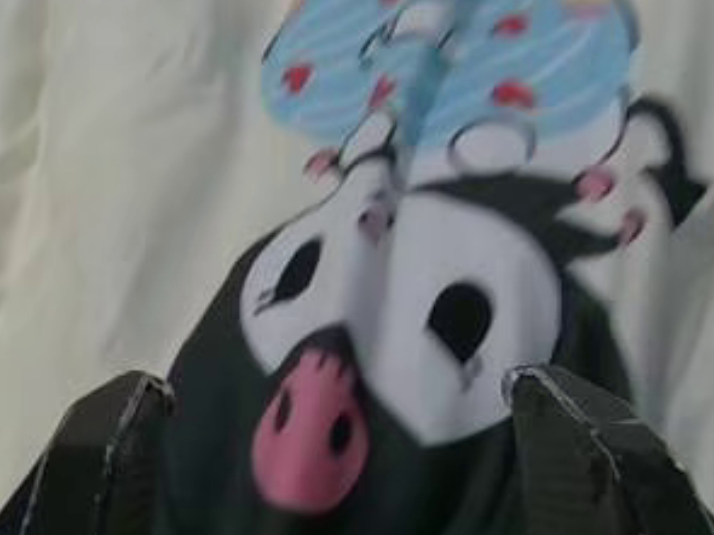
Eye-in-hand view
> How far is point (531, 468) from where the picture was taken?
roughly 10.9 cm
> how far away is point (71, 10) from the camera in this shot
roughly 38.9 cm
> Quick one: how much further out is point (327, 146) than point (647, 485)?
roughly 23.8 cm
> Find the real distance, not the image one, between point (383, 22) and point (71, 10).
roughly 12.9 cm
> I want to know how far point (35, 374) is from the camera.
roughly 29.8 cm
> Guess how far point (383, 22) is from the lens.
roughly 35.1 cm
